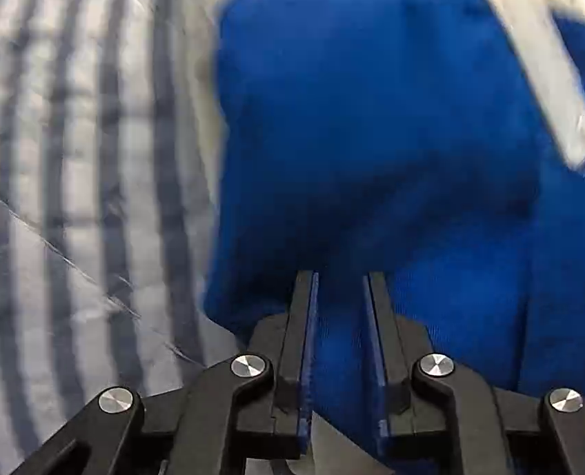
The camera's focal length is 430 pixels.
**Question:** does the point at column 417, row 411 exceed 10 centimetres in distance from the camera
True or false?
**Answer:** false

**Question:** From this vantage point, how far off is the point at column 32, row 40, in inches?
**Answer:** 5.8 inches

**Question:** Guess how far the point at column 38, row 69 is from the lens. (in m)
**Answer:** 0.145 metres

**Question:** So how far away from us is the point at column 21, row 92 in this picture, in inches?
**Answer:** 5.5 inches

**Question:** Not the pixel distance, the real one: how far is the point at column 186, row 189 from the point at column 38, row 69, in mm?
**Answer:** 85 millimetres

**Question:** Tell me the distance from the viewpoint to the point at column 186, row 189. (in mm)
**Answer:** 155 millimetres

